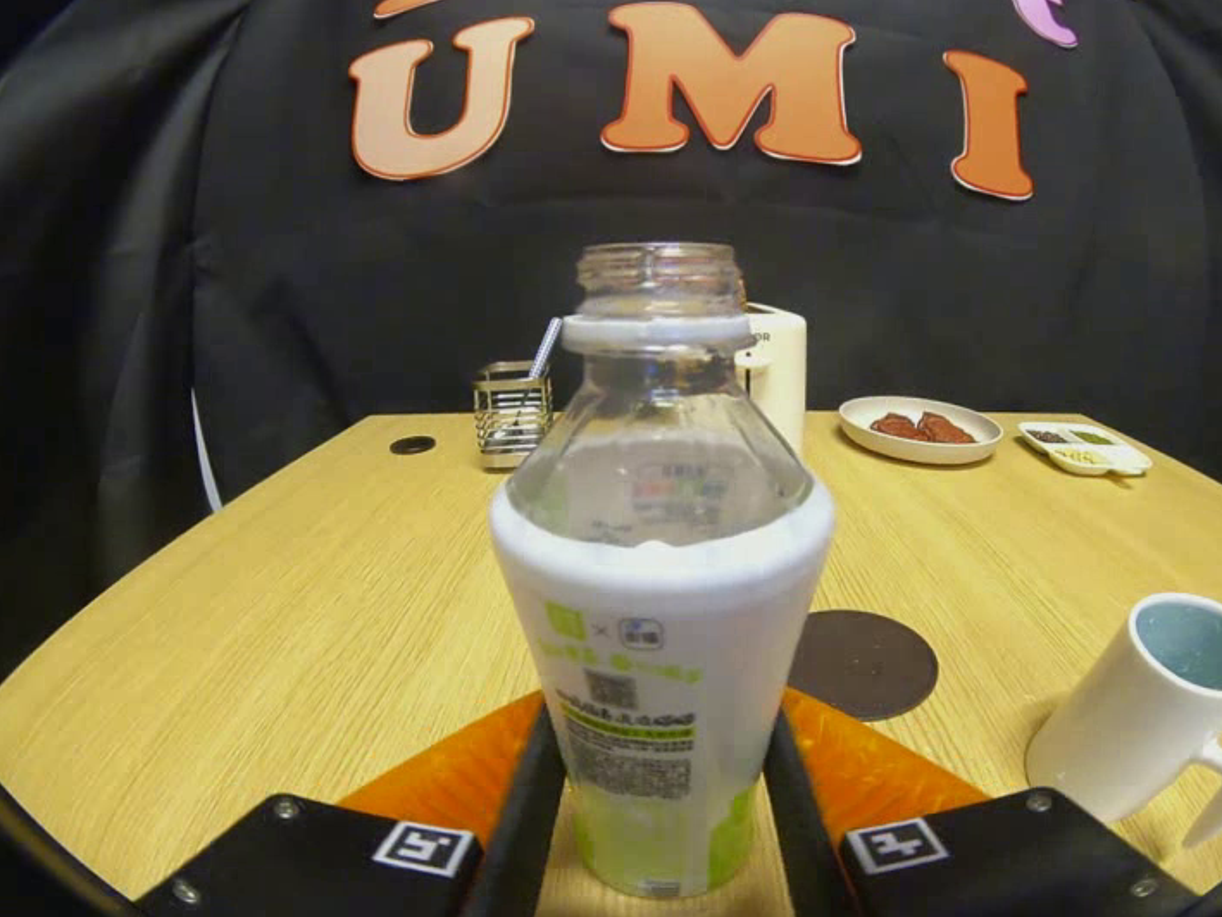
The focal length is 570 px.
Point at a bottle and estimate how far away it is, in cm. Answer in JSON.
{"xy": [662, 512], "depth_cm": 8.2}
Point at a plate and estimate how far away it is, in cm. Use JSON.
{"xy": [922, 452], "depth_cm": 51.8}
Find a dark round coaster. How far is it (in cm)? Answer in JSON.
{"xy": [862, 667], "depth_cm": 25.1}
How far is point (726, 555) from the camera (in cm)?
8.0
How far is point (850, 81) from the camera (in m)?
0.588
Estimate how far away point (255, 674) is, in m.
0.222
